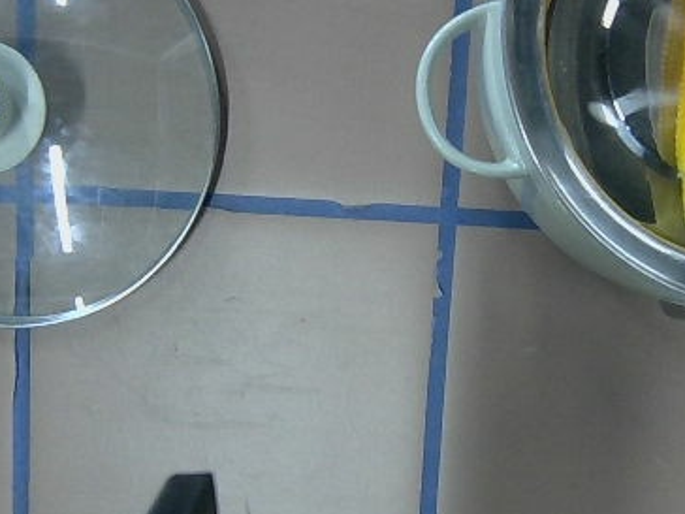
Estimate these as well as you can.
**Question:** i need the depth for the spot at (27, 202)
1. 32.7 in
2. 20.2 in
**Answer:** 2

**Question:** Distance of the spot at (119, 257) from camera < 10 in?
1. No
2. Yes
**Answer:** 1

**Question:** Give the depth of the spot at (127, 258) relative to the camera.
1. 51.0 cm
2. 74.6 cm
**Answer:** 1

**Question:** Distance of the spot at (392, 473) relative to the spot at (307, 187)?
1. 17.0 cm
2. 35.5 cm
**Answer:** 1

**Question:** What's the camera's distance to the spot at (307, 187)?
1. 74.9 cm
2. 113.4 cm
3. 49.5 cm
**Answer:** 3

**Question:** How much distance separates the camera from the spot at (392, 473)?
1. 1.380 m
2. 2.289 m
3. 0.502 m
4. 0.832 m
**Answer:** 3

